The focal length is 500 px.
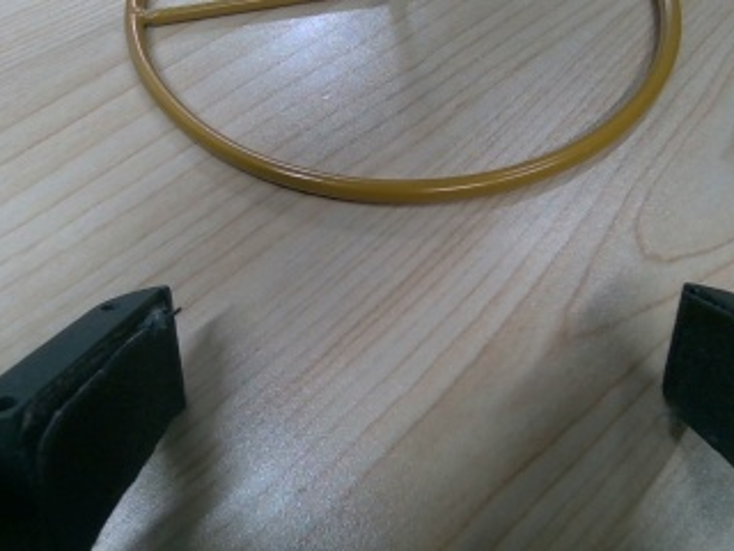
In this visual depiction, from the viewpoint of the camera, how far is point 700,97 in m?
0.126

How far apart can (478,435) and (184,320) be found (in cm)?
6.1

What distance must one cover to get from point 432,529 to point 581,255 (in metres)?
0.063

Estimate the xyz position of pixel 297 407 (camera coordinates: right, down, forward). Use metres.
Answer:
(-0.013, 0.025, 0.093)

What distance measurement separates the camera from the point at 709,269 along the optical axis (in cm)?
10.4

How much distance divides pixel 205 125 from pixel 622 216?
0.325ft

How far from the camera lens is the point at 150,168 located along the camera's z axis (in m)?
0.117

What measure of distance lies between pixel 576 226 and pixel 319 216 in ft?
0.186

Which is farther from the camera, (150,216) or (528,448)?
(150,216)

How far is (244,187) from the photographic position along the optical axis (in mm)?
115

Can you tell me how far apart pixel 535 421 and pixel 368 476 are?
3.2cm

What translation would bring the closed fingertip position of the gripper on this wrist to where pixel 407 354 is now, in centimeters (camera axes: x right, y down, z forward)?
(-0.3, 0.9, -1.6)

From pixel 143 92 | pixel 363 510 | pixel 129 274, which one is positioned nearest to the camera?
pixel 363 510

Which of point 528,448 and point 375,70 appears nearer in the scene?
point 528,448

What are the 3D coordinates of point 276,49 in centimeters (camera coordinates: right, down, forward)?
(-2.5, -6.2, 13.5)

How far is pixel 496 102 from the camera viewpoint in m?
0.126

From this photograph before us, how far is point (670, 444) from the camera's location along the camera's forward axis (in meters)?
0.089

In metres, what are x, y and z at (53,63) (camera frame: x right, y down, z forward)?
(-0.085, -0.058, 0.134)

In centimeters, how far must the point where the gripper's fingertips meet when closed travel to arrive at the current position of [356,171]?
3.4

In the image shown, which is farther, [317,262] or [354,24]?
[354,24]

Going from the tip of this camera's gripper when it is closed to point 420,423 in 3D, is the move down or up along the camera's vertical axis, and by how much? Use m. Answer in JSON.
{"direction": "down", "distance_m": 0.021}

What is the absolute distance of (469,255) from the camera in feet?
0.348

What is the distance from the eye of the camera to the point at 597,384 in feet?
0.308

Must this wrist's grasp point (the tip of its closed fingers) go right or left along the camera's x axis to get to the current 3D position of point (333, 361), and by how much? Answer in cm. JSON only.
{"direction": "left", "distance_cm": 1.7}

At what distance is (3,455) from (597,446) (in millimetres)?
89

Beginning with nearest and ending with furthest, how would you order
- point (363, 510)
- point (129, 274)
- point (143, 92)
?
point (363, 510)
point (129, 274)
point (143, 92)

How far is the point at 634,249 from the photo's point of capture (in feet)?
0.350
